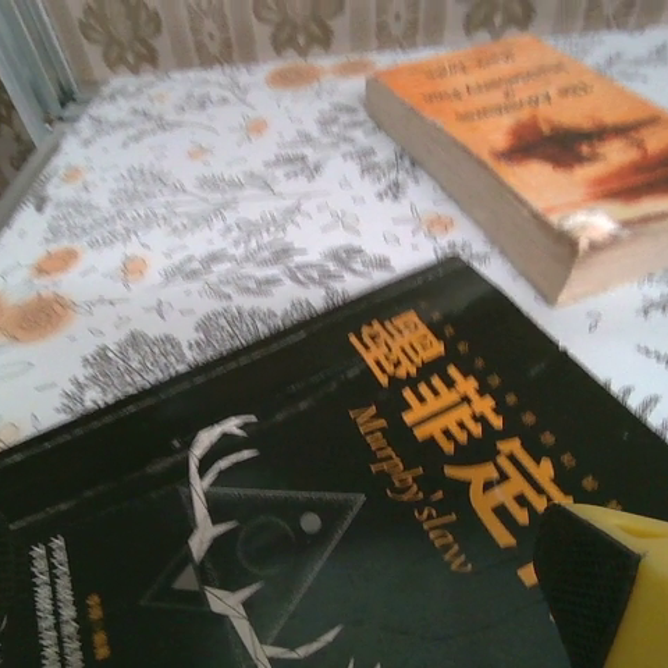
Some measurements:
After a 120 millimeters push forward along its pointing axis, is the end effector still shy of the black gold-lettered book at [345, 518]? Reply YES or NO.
NO

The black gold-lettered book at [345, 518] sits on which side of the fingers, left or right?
Confirmed: right.

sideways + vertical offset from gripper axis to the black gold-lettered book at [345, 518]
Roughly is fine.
You'd move 2 centimeters right and 4 centimeters down.

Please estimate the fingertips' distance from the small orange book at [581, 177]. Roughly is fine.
Something like 20 centimeters.

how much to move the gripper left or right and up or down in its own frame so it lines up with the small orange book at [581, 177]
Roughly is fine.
Move 13 centimeters right and 3 centimeters up.

